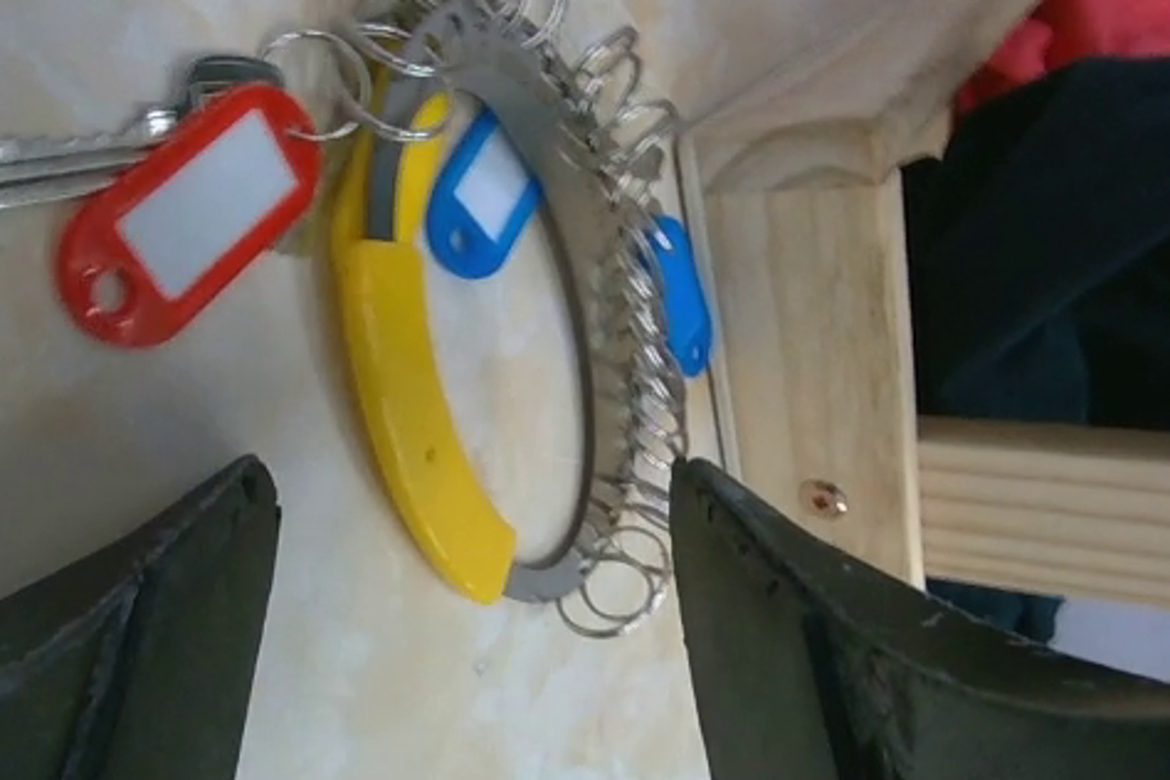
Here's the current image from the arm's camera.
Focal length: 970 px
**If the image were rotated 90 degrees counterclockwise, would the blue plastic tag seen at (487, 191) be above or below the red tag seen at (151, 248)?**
above

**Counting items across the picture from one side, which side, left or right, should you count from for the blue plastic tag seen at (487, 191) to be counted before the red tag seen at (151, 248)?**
right

